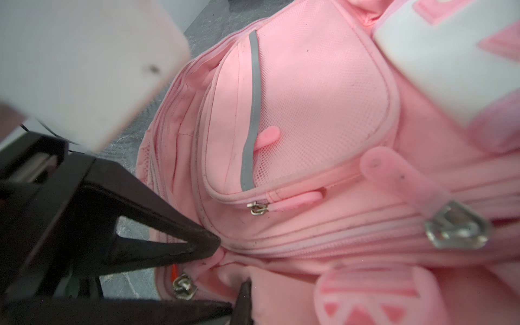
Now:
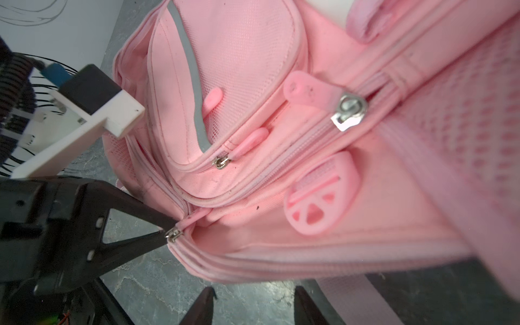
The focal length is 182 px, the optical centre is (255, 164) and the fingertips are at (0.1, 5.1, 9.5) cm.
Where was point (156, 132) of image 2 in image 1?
[200, 145]
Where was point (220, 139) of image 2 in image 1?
[266, 186]
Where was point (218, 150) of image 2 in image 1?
[260, 196]
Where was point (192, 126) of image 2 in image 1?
[239, 157]
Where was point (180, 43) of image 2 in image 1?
[251, 70]
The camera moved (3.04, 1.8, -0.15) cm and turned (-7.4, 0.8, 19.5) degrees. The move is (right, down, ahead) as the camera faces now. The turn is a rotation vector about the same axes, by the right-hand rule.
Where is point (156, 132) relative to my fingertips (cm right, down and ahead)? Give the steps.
Match in image 1: (200, 145)
Lens distortion: small
Corrected for the turn = (200, 145) rotated by (7.4, -0.8, -19.5) degrees = (189, 142)
Disparity in x = 189 - 156 = 33 px
Pixels from centre = 189 - 255 = -66 px
Depth = (focal length × move right - pixels from centre × move ahead) / disparity = (182 × 3.04 - (-66) × (-0.15)) / 33 = (553.28 - 9.9) / 33 = 543.38 / 33 = 16.5 cm
Right of the camera ≈ -9.0 cm
Down from the camera ≈ -2.7 cm
Offset = (right, down, depth) - fingertips = (-9.0, -2.7, 16.5) - (0.1, 5.1, 9.5) = (-9.1, -7.8, 7.0) cm
Between the fingers? no
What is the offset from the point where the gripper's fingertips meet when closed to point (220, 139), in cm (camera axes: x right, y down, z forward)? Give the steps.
Match in image 1: (266, 186)
Lens distortion: small
Corrected for the turn = (266, 186) rotated by (7.4, -0.8, -19.5) degrees = (266, 158)
Disparity in x = 266 - 220 = 46 px
Pixels from centre = 266 - 255 = 11 px
Depth = (focal length × move right - pixels from centre × move ahead) / disparity = (182 × 3.04 - 11 × (-0.15)) / 46 = (553.28 - (-1.65)) / 46 = 554.93 / 46 = 12.1 cm
Right of the camera ≈ -2.4 cm
Down from the camera ≈ -1.5 cm
Offset = (right, down, depth) - fingertips = (-2.4, -1.5, 12.1) - (0.1, 5.1, 9.5) = (-2.5, -6.6, 2.6) cm
Between the fingers? no
